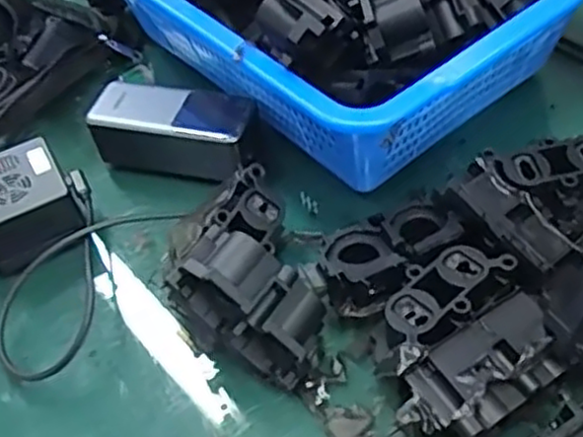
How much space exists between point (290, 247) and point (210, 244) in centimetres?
8.9

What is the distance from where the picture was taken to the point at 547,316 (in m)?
0.405

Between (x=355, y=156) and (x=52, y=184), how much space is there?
0.713 feet

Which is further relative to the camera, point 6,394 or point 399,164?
point 399,164

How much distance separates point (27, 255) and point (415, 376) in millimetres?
302

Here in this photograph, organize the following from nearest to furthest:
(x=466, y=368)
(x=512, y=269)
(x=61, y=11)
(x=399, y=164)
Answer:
(x=466, y=368), (x=512, y=269), (x=399, y=164), (x=61, y=11)

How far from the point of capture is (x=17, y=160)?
0.545 metres

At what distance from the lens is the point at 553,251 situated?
43.9cm

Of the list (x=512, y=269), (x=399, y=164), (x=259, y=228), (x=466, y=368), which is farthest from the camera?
(x=399, y=164)

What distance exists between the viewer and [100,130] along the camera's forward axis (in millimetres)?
570

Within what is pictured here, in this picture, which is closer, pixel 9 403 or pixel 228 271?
pixel 228 271

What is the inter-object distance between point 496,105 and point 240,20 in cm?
22.7

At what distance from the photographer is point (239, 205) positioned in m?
0.478

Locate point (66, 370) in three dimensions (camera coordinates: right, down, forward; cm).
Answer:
(-14.7, 9.9, 47.7)

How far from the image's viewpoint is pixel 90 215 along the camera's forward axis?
1.783 ft

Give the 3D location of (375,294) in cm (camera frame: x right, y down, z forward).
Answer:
(5.4, 4.8, 45.6)

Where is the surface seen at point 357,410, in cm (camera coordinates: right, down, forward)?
(4.0, 11.6, 43.4)

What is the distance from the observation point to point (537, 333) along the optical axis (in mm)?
402

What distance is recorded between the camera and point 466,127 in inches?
23.04

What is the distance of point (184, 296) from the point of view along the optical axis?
1.453ft

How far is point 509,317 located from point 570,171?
13.7 centimetres

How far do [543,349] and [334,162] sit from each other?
220 millimetres
